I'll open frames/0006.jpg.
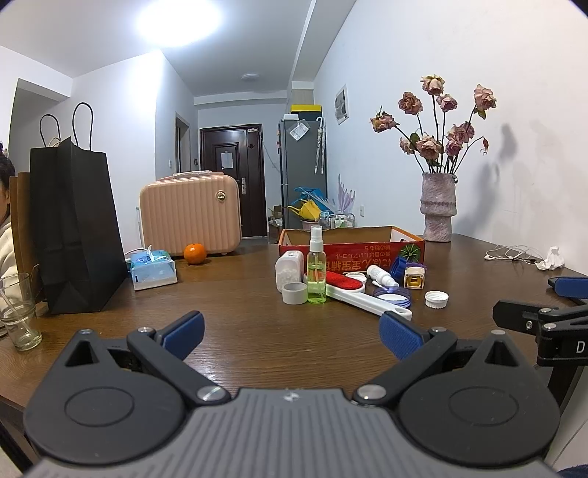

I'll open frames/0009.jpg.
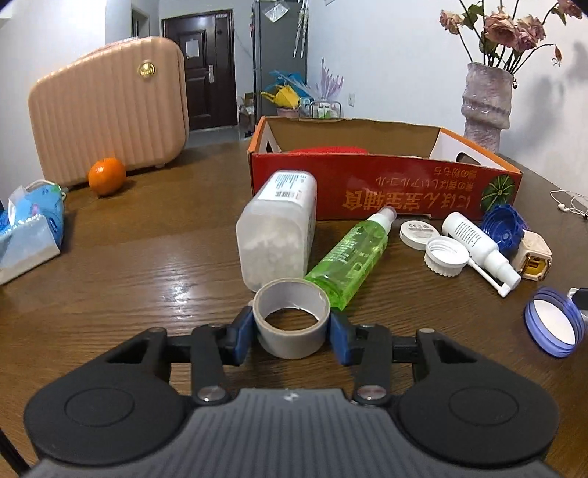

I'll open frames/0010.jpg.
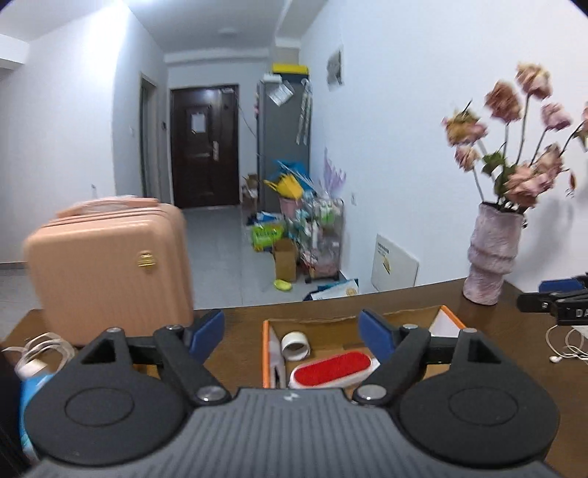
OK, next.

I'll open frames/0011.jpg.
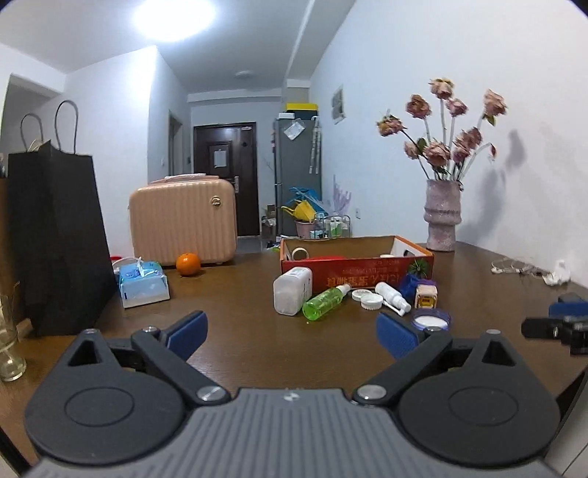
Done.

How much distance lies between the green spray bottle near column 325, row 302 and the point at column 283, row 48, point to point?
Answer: 351.5 centimetres.
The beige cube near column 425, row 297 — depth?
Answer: 43.9 centimetres.
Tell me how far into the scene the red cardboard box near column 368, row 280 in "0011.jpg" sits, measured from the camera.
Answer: 54.0 centimetres.
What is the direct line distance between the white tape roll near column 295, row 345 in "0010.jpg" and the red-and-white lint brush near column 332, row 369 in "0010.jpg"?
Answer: 8.3 centimetres.
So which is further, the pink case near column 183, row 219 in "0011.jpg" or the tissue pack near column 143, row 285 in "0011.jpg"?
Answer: The pink case.
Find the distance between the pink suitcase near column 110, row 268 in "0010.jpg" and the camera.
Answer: 35.1 centimetres.
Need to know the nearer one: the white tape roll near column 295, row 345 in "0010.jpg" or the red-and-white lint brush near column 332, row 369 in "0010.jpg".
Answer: The red-and-white lint brush.
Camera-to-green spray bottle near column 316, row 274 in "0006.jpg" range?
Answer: 44.5 centimetres.
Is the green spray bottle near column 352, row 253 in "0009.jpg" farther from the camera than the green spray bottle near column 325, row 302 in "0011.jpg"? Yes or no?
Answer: No.
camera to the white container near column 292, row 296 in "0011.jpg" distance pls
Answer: 44.7 centimetres.
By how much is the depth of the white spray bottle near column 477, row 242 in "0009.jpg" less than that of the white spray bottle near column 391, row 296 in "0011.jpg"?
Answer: 25.5 centimetres.
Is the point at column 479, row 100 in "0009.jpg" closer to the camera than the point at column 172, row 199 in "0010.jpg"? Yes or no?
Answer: Yes.
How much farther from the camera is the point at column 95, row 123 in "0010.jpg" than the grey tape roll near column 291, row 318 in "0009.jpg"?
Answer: 170.6 centimetres.
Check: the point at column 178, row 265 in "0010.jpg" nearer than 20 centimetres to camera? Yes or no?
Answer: No.
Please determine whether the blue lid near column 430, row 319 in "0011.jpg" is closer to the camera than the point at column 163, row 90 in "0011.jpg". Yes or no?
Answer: Yes.
